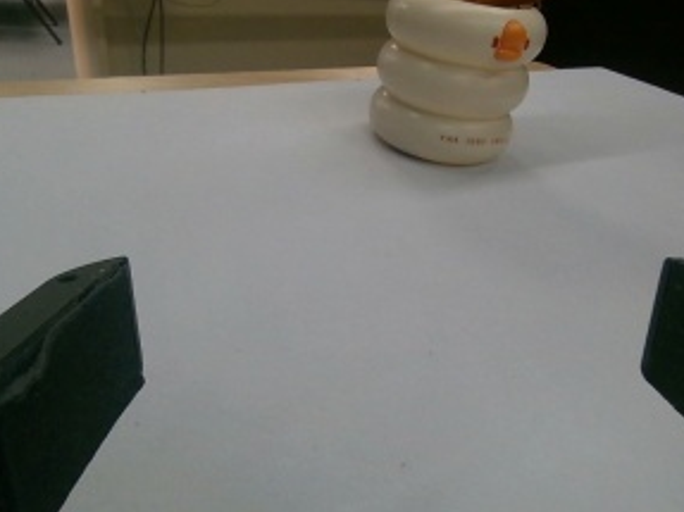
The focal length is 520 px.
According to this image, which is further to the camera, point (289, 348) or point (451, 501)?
point (289, 348)

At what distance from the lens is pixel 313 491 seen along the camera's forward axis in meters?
0.151

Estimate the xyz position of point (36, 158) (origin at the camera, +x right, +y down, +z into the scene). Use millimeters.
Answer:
(-173, -55, 291)

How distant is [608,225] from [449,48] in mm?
145

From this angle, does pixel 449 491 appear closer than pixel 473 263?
Yes

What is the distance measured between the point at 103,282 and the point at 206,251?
16.4cm

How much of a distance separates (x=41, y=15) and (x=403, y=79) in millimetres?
3208

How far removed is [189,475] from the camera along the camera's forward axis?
15.0 cm

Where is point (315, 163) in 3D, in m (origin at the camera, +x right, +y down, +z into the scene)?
(-0.017, -0.060, 0.334)

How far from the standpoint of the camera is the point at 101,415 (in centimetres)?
7.7

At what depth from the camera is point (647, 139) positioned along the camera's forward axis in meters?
0.465

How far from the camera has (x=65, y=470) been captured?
68 millimetres

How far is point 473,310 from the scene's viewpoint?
23.0 cm

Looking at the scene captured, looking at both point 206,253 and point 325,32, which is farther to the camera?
point 325,32

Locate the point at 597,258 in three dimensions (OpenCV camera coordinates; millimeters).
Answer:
(139, 1, 282)

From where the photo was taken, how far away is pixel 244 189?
0.960 feet

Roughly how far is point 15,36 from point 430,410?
3298mm

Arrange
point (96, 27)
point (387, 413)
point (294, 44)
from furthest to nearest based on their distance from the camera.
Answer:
point (294, 44), point (96, 27), point (387, 413)

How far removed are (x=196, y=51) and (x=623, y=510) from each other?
160.8cm

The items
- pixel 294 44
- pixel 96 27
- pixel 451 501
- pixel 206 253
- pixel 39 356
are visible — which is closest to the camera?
pixel 39 356

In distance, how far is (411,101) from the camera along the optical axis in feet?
1.103

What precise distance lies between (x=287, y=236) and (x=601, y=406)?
0.512 feet

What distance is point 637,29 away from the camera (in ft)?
2.745
